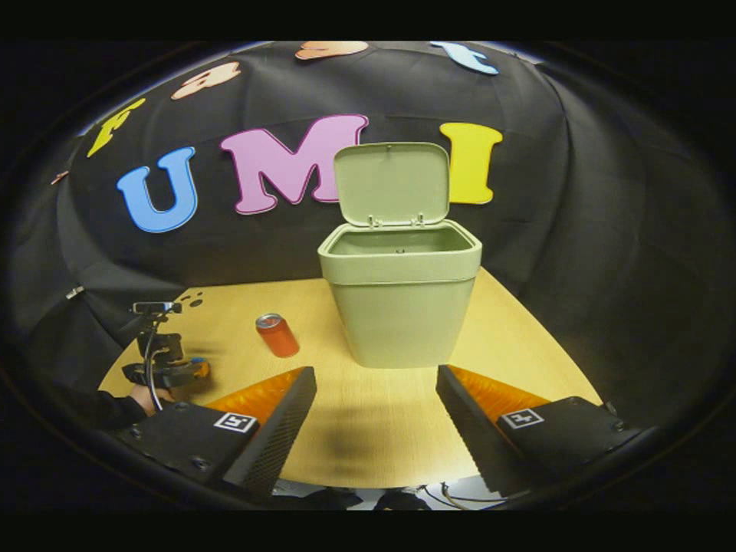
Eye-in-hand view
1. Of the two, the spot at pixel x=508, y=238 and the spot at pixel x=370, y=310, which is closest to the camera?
the spot at pixel x=370, y=310
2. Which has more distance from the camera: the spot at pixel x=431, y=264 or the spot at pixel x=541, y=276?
the spot at pixel x=541, y=276
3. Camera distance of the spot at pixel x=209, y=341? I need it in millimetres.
518 mm
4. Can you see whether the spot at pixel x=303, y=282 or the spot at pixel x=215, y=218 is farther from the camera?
the spot at pixel x=303, y=282
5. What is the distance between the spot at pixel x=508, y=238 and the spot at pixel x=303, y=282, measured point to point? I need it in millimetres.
718 mm
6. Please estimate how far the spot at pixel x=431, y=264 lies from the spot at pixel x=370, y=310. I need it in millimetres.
108 mm
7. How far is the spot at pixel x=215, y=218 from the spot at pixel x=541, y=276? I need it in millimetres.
1103 mm
